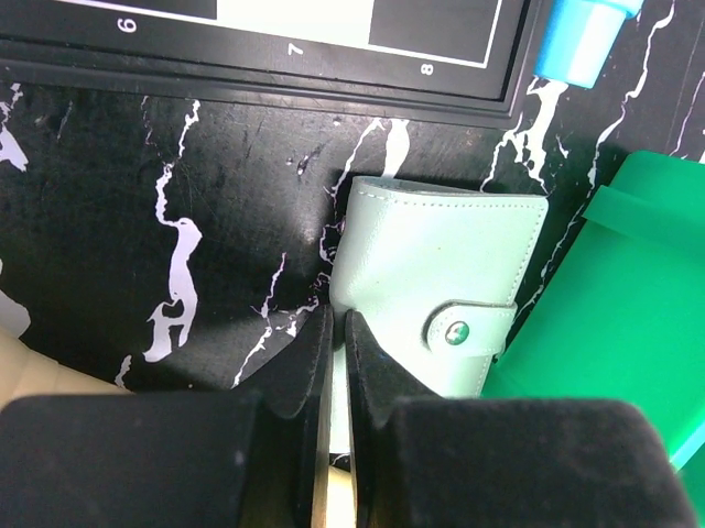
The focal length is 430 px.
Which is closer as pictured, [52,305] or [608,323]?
[52,305]

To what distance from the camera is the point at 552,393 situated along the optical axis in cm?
17.3

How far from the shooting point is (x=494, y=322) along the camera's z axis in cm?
16.1

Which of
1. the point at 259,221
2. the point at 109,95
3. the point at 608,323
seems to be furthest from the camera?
the point at 608,323

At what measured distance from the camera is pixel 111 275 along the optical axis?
0.421ft

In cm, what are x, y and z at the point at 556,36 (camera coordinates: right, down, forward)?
(5.9, -6.4, 11.8)

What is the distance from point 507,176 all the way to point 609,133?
4.8 centimetres

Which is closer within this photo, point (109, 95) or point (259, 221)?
point (109, 95)

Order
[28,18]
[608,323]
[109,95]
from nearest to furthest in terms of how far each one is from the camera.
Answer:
[28,18] → [109,95] → [608,323]

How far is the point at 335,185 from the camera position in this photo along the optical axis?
14.0 centimetres

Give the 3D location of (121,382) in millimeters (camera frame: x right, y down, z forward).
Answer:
(-75, 39, 145)

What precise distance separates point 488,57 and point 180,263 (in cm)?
10.7

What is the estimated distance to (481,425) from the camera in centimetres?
3.2

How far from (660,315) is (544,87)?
0.09m

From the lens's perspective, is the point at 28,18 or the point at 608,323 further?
the point at 608,323

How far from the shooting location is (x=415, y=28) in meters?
0.11

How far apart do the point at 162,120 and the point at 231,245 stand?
0.136ft

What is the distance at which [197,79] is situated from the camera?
95 mm

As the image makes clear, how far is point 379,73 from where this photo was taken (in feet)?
0.36

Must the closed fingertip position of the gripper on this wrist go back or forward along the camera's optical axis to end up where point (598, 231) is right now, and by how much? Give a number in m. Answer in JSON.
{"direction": "forward", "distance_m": 0.025}

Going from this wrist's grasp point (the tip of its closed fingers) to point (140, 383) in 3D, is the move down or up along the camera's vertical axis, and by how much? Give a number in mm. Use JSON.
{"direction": "down", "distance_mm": 22}

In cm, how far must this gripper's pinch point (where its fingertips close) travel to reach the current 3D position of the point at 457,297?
4.2

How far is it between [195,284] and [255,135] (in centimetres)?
5.1

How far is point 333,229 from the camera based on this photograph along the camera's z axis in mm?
147

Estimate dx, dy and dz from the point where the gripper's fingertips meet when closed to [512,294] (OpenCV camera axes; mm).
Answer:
(65, -8, 12)

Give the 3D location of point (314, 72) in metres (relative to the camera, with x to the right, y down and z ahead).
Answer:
(-0.007, -0.047, 0.103)

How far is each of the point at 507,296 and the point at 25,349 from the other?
0.505 feet
